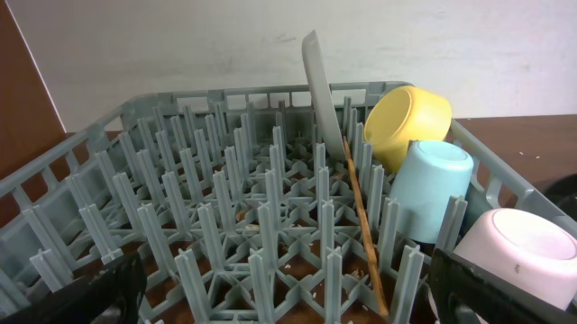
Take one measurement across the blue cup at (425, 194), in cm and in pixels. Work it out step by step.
Actual size ≈ 10.2 cm
Edges: (406, 236), (450, 144)
Size in the image = √((450 - 406)² + (236 - 144)²) = 102 px
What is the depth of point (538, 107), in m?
0.582
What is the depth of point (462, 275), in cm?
7.8
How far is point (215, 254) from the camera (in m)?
0.271
